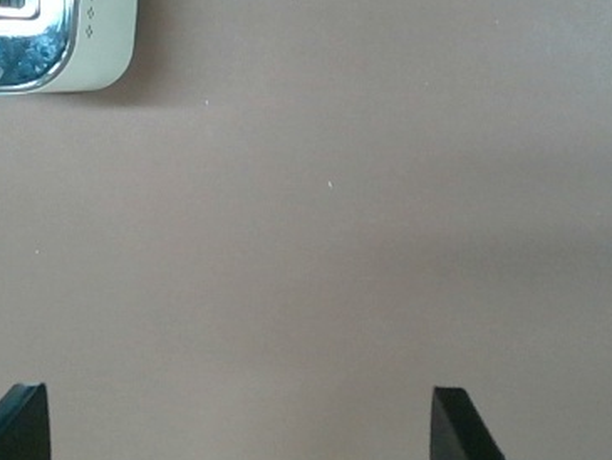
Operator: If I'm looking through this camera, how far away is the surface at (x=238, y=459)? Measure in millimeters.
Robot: 679 mm
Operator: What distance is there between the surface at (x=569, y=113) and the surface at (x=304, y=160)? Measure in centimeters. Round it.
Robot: 25 cm
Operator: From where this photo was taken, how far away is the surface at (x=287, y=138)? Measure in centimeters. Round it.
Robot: 61 cm
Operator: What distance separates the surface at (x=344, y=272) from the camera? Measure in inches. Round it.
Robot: 25 in
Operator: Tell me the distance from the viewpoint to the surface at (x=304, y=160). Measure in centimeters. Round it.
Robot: 61 cm
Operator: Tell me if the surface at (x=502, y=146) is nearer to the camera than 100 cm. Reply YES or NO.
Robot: YES
